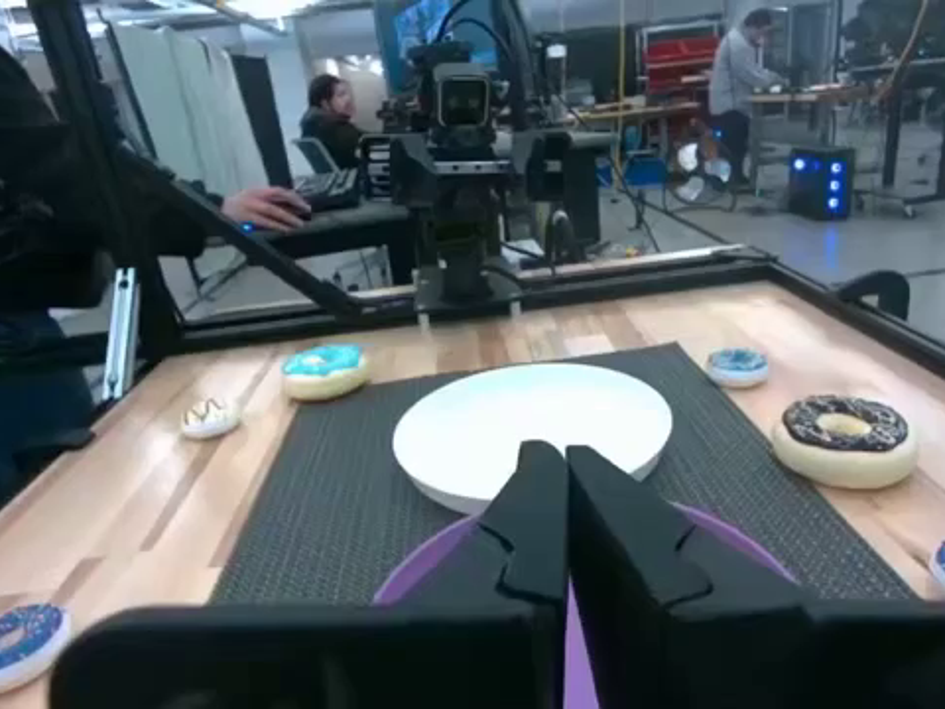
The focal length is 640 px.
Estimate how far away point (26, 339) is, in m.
0.757
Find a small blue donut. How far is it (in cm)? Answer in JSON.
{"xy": [323, 361], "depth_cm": 59.4}
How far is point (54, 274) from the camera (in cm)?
76.0
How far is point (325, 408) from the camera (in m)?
0.567
